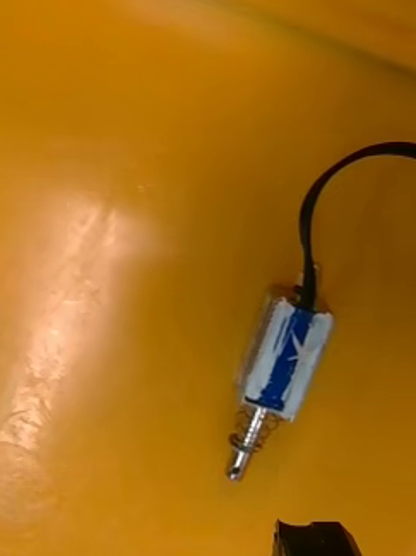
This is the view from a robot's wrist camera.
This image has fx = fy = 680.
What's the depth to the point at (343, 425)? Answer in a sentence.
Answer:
The distance between the lens and the point at (343, 425) is 189mm.
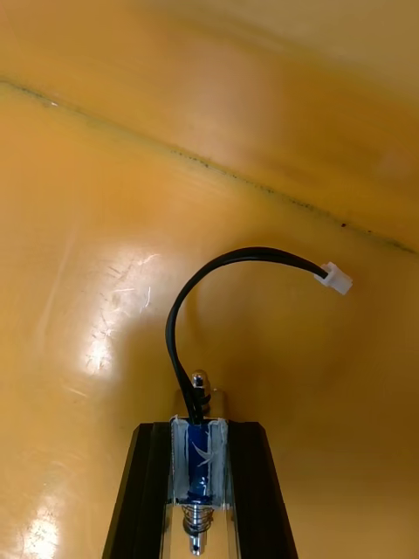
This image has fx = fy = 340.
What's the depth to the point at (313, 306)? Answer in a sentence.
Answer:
The distance between the lens and the point at (313, 306) is 96mm.
